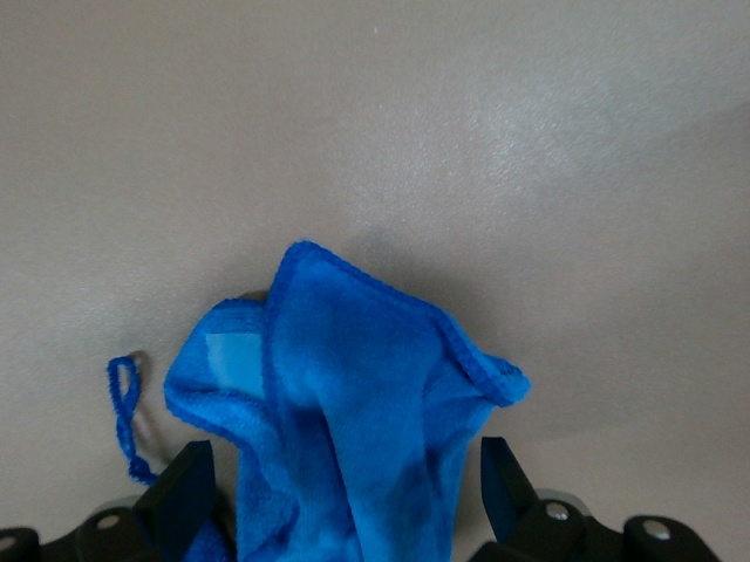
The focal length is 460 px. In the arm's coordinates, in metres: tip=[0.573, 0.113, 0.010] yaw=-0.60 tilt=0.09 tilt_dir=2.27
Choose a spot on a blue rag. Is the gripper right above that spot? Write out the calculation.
Blue rag: pixel (349, 391)
Where the gripper would land: (348, 447)
Offset right in the image: about 0.005 m
Offset up in the image: about 0.029 m
Image right, in the arm's axes = (cos(yaw), sin(yaw)) = (cos(-0.60), sin(-0.60)) = (0.825, -0.565)
Image up, in the arm's axes = (-sin(yaw), cos(yaw)) = (0.565, 0.825)
Move = offset right * image right + offset up * image up = 0.005 * (0.825, -0.565) + 0.029 * (0.565, 0.825) = (0.021, 0.021) m
Target = tip + move = (0.573, 0.113) + (0.021, 0.021) = (0.594, 0.134) m
Distance to move = sqrt(0.021^2 + 0.021^2) = 0.030 m
Lined up (within 0.02 m)? 0.030 >= 0.02, so no
